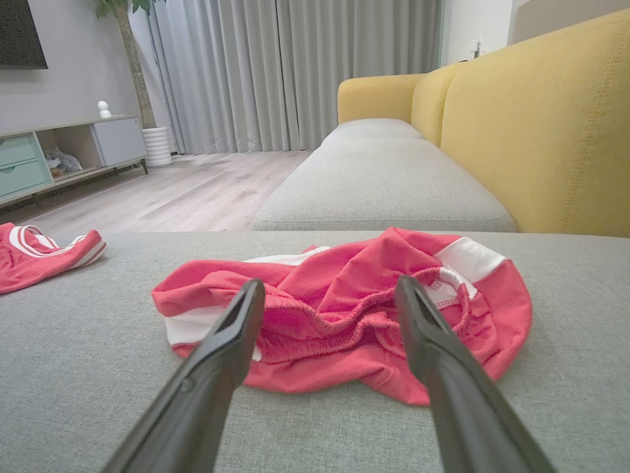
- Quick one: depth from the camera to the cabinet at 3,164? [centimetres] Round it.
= 187
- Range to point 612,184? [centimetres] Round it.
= 50
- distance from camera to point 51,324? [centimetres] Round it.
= 31
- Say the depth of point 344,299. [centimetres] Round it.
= 25
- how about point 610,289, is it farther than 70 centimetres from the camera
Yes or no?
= no
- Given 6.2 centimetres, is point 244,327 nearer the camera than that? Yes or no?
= no
